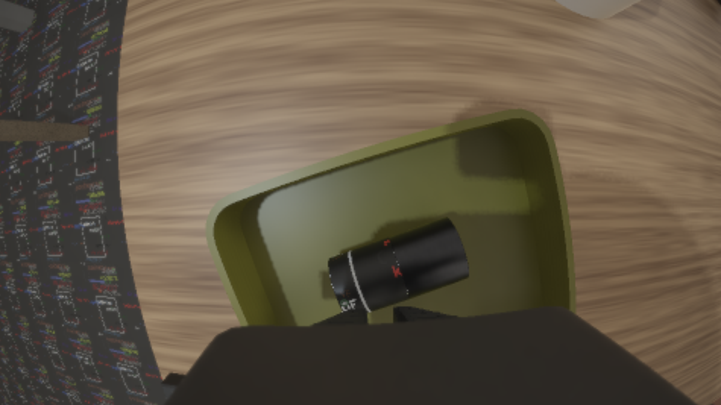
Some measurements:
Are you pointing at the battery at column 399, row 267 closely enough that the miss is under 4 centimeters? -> Yes
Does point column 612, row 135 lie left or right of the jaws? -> Hmm, right.
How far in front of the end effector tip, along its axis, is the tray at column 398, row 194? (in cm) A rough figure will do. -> Estimated 3 centimeters.
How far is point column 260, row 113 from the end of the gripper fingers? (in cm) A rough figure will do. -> roughly 10 centimeters
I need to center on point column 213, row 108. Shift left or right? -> Going by the photo, left.
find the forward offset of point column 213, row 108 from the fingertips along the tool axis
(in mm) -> Point column 213, row 108: 36 millimeters.
